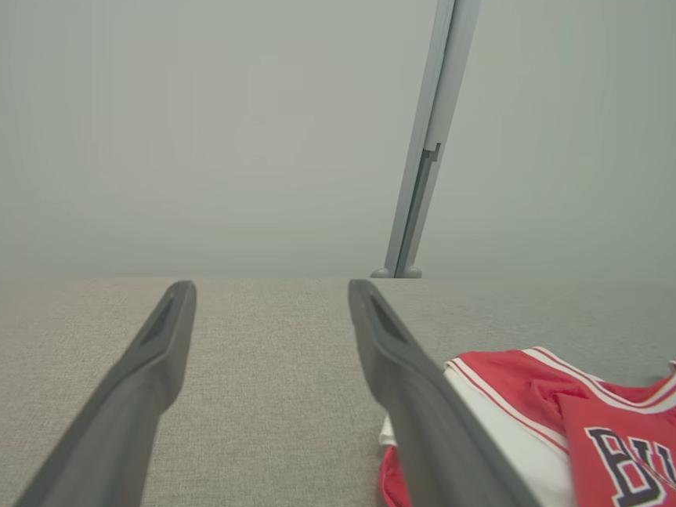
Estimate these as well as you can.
(1) Quick one: the point at column 323, row 127 nearer the lens than the point at column 207, row 57?
Solution: No.
(2) hey which is further back, the point at column 59, row 153 or the point at column 611, row 203
Answer in a sentence.
Solution: Measured from the camera, the farther of the point at column 59, row 153 and the point at column 611, row 203 is the point at column 611, row 203.
(3) Straight-line distance, the point at column 59, row 153 to the point at column 51, row 213 (inches)? Answer in a sentence.
Solution: Going straight from the point at column 59, row 153 to the point at column 51, row 213 covers 4 inches.
(4) Please tell me whether the point at column 10, row 105 or the point at column 51, row 213 is farther from the camera. Answer in a sentence.
Solution: Of the point at column 10, row 105 and the point at column 51, row 213, the one farther from the camera is the point at column 51, row 213.
(5) Estimate how far the point at column 611, row 203 lies from the point at column 77, row 129 in the physical scene. Give it in inches. Answer in a sentence.
Solution: distance from the point at column 77, row 129 to the point at column 611, row 203 is roughly 43 inches
(6) Estimate how far from the lens the point at column 77, row 129 is. Give it in inches. Answer in a sentence.
Solution: From where the picture was taken, the point at column 77, row 129 is about 23 inches away.
(7) dist the point at column 10, row 105 to the point at column 207, row 57 (inches)? Answer in a sentence.
Solution: Taking depth into account, the point at column 10, row 105 and the point at column 207, row 57 are 13 inches apart.
